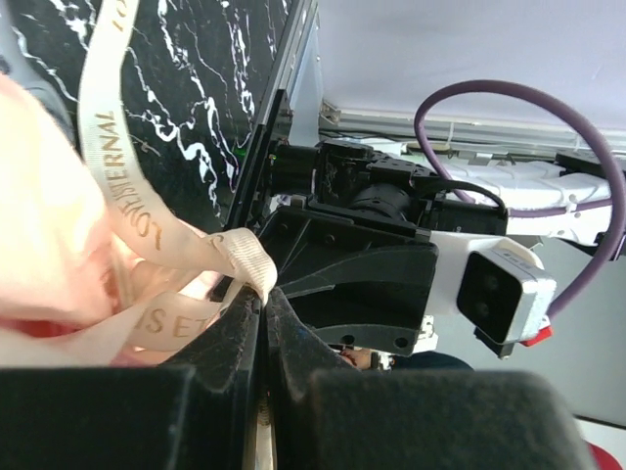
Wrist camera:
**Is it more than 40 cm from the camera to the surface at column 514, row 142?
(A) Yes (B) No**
A

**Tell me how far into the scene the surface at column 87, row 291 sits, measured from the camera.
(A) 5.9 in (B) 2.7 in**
A

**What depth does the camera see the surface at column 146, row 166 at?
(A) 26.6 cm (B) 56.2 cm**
A

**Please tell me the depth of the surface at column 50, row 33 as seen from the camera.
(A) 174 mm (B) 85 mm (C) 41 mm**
A

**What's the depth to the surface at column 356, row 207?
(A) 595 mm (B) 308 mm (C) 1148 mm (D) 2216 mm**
B

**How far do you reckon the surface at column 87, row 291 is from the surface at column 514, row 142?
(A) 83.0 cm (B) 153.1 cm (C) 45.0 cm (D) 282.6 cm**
A

